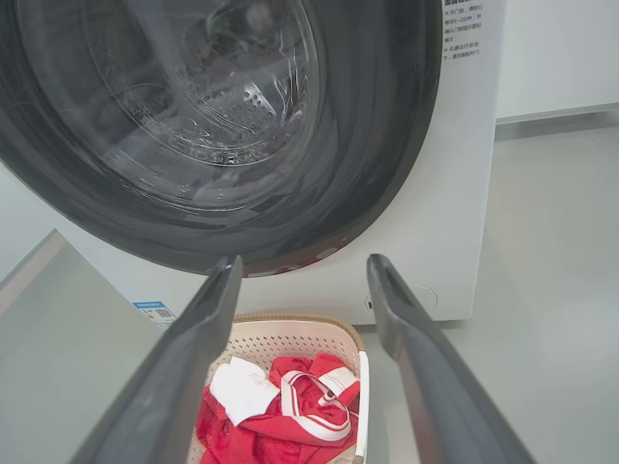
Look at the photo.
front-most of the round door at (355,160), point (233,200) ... round door at (355,160)
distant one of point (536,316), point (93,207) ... point (536,316)
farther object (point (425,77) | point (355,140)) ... point (355,140)
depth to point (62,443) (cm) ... 58.2
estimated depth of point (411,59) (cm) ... 27.8
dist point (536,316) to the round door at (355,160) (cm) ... 45.8
